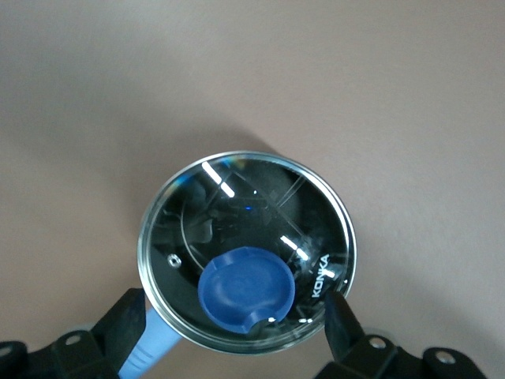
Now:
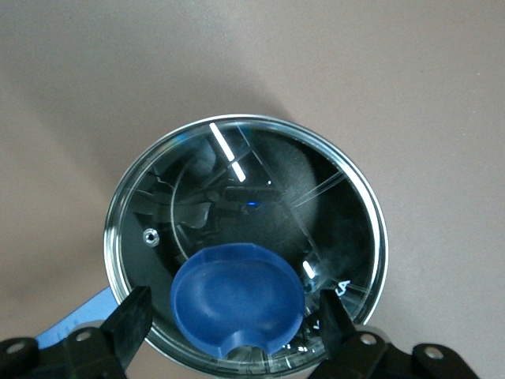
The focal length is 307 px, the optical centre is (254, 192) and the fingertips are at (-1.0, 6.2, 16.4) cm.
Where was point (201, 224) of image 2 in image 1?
[209, 238]
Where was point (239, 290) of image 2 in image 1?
[247, 282]
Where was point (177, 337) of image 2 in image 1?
[213, 332]
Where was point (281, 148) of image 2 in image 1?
[257, 164]
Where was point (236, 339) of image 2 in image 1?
[254, 317]
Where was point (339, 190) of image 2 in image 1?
[305, 189]
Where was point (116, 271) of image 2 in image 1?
[155, 295]
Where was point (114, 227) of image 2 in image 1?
[144, 261]
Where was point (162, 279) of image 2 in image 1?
[190, 290]
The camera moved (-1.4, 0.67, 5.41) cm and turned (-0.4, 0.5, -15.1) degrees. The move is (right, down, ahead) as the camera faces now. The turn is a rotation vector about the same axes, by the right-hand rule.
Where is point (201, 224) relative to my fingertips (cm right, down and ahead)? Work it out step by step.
Same point in image 1: (209, 238)
Lens distortion: small
With the camera's turn undone = (209, 238) rotated by (0.4, -0.5, 15.1) degrees = (196, 222)
Shift in x = 196 - 201 = -5 px, too small to triangulate
Depth by eye ≈ 23.5 cm
Right of the camera = (x - centre x) × depth / focal length = (201 - 254) × 23.5 / 307 = -4.1 cm
Down from the camera = (y - centre y) × depth / focal length = (224 - 192) × 23.5 / 307 = 2.4 cm
Offset = (right, down, depth) - fingertips = (-4.1, 2.4, 23.5) - (-1.0, 6.2, 16.4) = (-3.1, -3.8, 7.1) cm
If I closed now, would that point be between the fingertips? no
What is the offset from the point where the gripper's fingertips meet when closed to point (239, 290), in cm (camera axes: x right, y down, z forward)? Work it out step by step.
Same point in image 1: (247, 282)
Lens distortion: small
With the camera's turn undone = (247, 282) rotated by (0.4, -0.5, 15.1) degrees = (221, 274)
Shift in x = 221 - 239 = -18 px
Pixels from centre = 221 - 254 = -33 px
Depth = (focal length × move right - pixels from centre × move ahead) / shift = (307 × (-1.4) - (-33) × 5.41) / (-18) = (-429.8 - (-178.53)) / (-18) = -251.27 / (-18) = 14.0 cm
Right of the camera = (x - centre x) × depth / focal length = (239 - 254) × 14.0 / 307 = -0.7 cm
Down from the camera = (y - centre y) × depth / focal length = (290 - 192) × 14.0 / 307 = 4.5 cm
Offset = (right, down, depth) - fingertips = (-0.7, 4.5, 14.0) - (-1.0, 6.2, 16.4) = (0.3, -1.7, -2.4) cm
If I closed now, would that point be between the fingertips? no
